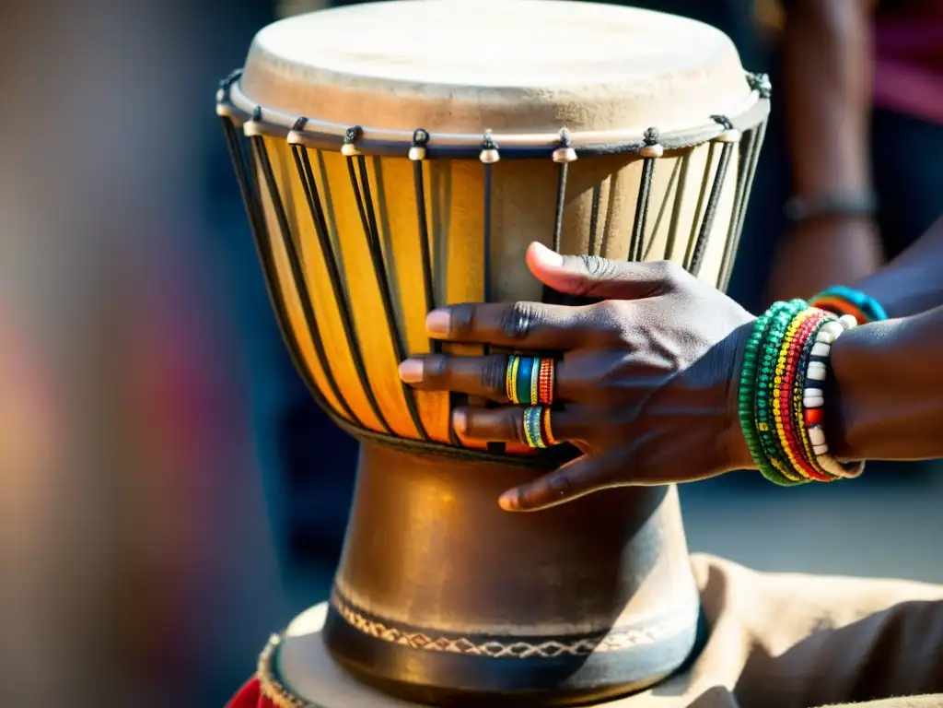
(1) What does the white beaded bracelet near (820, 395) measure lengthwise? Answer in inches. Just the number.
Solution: 2.9
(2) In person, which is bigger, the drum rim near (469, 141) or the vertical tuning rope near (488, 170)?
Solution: drum rim
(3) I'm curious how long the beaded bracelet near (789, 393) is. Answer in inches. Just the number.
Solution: 3.6
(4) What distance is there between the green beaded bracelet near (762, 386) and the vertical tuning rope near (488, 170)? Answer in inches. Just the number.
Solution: 7.0
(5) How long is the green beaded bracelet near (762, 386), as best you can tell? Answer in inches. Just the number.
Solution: 3.3
